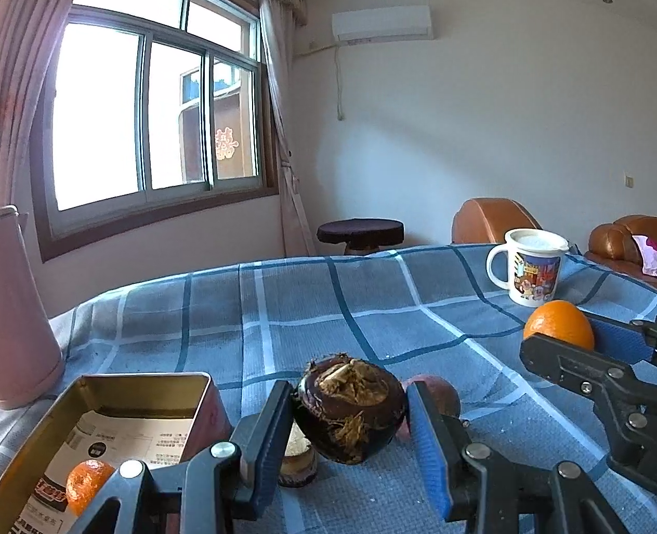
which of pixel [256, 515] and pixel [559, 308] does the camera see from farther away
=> I think pixel [559, 308].
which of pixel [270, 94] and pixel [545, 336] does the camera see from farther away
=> I think pixel [270, 94].
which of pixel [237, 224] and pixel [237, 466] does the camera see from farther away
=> I think pixel [237, 224].
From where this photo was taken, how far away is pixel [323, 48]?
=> Depth: 230 cm.
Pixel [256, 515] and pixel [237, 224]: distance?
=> That's roughly 206 cm.
